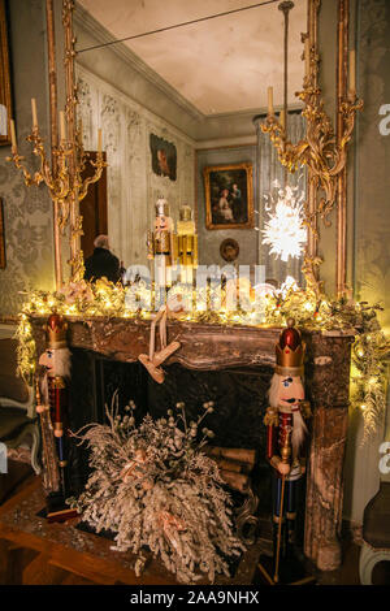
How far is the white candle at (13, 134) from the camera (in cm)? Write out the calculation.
Edges: (11, 118), (14, 153)
True size ~ 27.6 cm
Size in pixels = sqrt((14 - 11)**2 + (153 - 118)**2) = 35 px
Focal length ~ 370 px
Depth = focal length * true size / size in pixels = 370 * 27.6 / 35 = 291.8 cm
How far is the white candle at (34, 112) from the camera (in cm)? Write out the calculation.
Edges: (33, 98), (35, 130)
True size ~ 26.0 cm
Size in pixels = sqrt((35 - 33)**2 + (130 - 98)**2) = 32 px
Depth = focal length * true size / size in pixels = 370 * 26.0 / 32 = 300.6 cm
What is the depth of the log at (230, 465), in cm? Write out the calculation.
Edges: (213, 459), (247, 466)
True size ~ 27.0 cm
Size in pixels = sqrt((247 - 213)**2 + (466 - 459)**2) = 35 px
Depth = focal length * true size / size in pixels = 370 * 27.0 / 35 = 285.4 cm
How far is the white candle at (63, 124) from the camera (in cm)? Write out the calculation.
Edges: (62, 110), (63, 141)
True size ~ 24.8 cm
Size in pixels = sqrt((63 - 62)**2 + (141 - 110)**2) = 31 px
Depth = focal length * true size / size in pixels = 370 * 24.8 / 31 = 296.0 cm
